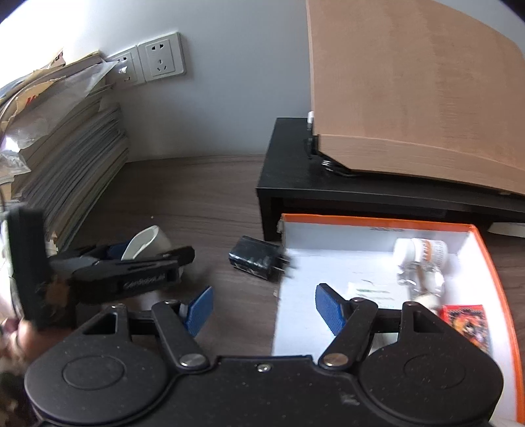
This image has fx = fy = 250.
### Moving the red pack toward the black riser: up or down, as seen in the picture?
up

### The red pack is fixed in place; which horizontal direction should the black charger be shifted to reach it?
right

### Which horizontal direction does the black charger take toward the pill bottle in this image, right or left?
right

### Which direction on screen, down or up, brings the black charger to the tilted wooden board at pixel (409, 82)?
up

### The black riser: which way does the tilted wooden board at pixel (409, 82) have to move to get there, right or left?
left

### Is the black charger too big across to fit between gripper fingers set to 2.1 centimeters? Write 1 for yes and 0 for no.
1

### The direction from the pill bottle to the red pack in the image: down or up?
down

